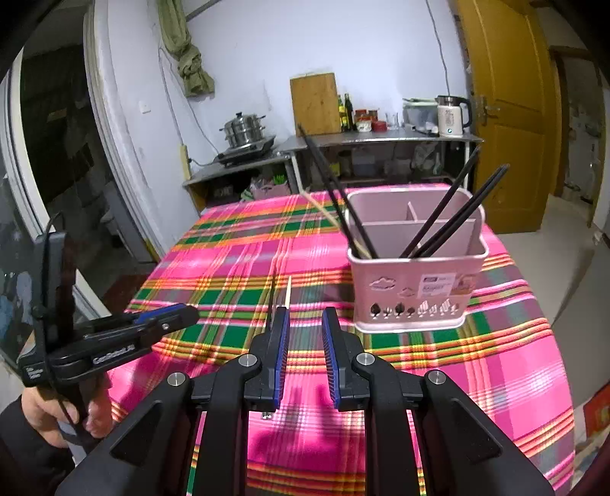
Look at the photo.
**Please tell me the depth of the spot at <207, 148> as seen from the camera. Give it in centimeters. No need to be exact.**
About 157 cm from the camera.

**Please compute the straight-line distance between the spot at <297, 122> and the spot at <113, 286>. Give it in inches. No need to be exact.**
The distance is about 91 in.

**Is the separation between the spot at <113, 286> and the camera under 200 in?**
Yes

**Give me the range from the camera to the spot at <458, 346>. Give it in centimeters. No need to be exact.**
Looks like 22 cm.

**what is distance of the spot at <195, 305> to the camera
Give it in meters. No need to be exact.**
It's 0.37 m away.

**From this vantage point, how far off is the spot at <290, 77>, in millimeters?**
I'd say 1281 mm.

